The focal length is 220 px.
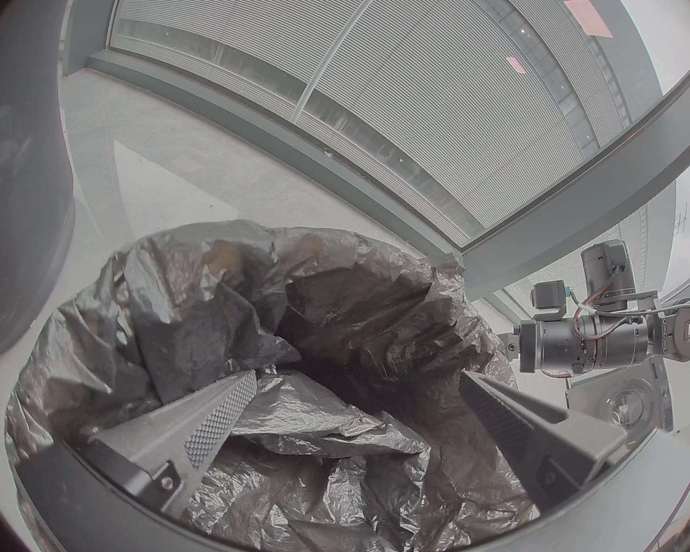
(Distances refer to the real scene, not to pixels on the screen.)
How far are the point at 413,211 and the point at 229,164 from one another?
1.579 feet

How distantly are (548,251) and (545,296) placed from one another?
0.369 meters

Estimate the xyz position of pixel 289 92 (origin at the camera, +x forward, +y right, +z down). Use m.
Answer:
(0.392, -0.133, -0.422)

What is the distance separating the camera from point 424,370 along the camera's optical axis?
5.27 inches

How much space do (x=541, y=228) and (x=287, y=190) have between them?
63.4 cm

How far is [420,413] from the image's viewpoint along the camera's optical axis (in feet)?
0.441

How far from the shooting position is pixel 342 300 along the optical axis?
0.099 m

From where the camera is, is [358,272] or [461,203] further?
[461,203]

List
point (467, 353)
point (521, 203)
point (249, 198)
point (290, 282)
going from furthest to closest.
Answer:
point (521, 203)
point (249, 198)
point (467, 353)
point (290, 282)

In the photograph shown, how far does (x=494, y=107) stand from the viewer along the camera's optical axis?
31.8 centimetres

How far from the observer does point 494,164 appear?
16.55 inches

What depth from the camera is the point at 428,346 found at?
0.126m

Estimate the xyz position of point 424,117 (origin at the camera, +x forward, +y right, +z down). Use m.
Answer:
(0.385, 0.173, -0.349)

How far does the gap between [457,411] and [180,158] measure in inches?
20.88

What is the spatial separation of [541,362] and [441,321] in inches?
5.86

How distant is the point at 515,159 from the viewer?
1.287ft

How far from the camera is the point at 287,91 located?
39.0cm

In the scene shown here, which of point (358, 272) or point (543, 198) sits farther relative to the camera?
point (543, 198)

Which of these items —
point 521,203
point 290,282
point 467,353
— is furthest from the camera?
point 521,203

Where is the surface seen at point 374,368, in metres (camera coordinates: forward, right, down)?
(0.151, 0.021, 0.068)

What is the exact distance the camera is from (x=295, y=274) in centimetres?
7.3

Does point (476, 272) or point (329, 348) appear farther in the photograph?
point (476, 272)

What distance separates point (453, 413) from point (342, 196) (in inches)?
19.27
